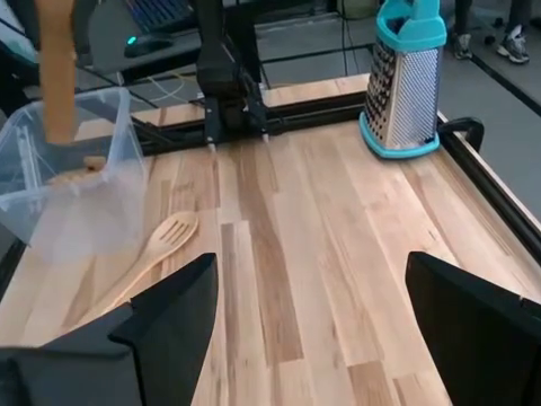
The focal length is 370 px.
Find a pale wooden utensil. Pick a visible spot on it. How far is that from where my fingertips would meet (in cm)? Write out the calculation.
Where the fingertips would meet: at (319, 265), depth ≈ 10.9 cm
Pale wooden utensil: at (173, 232), depth ≈ 56.9 cm
Forward = object depth - fingertip depth = 56.9 - 10.9 = 46.0 cm
Right of the fingertips ≈ -18.4 cm
Down from the fingertips ≈ 2.7 cm
Total distance = √(forward² + right² + down²) = √(46.0² + (-18.4)² + 2.7²) = 49.6 cm
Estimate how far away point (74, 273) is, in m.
0.534
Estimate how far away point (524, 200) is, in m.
1.742
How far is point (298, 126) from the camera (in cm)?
74.6
